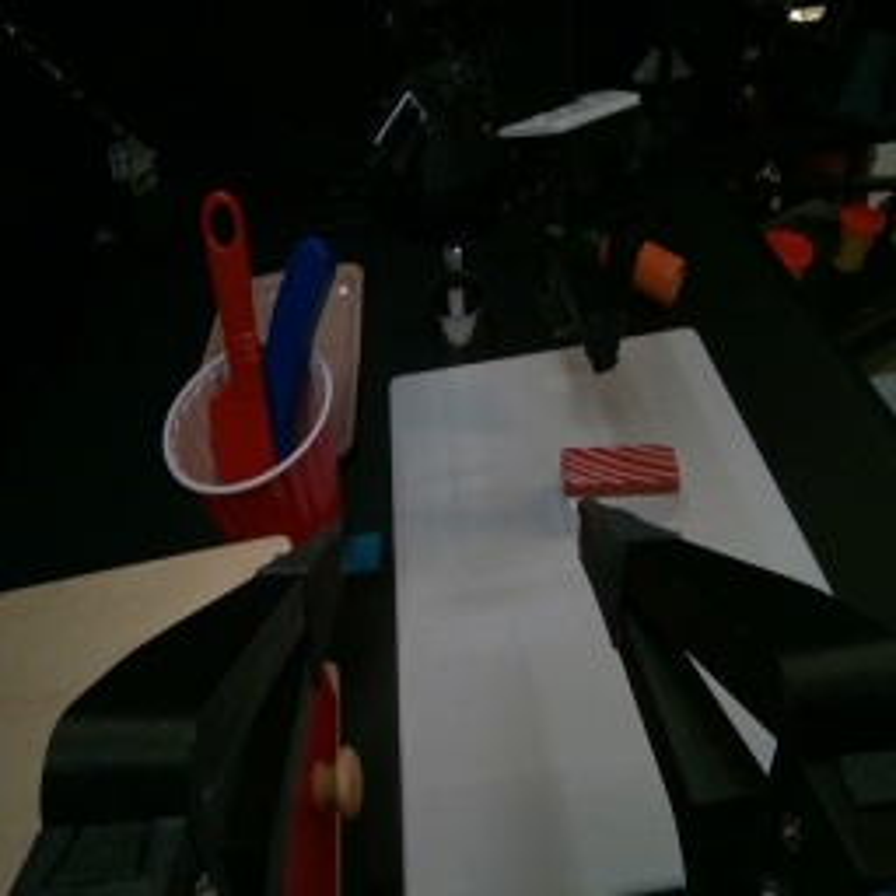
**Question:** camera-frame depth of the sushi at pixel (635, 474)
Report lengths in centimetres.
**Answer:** About 36.4 cm.

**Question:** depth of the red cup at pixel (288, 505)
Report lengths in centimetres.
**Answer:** About 31.7 cm.

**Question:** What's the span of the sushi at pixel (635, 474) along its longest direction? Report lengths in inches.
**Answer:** Best guess, 3.0 in.

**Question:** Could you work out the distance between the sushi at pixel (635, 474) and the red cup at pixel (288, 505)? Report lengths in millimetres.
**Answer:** Roughly 222 mm.

